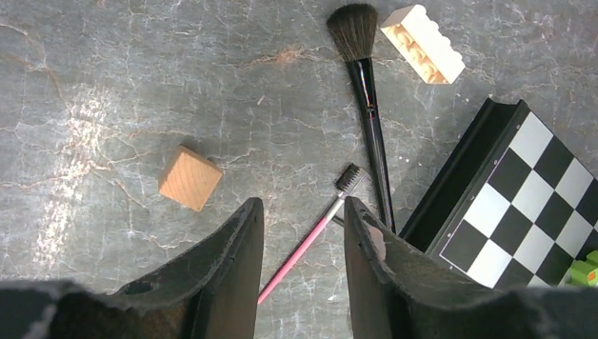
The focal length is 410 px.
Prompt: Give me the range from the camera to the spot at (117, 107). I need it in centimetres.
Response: Its depth is about 26.8 cm.

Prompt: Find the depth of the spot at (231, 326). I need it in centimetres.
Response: About 8.5 cm from the camera.

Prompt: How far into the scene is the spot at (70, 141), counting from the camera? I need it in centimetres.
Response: It's roughly 26.3 cm from the lens.

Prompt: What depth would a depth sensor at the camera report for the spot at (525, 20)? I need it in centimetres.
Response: It's 36.0 cm away.

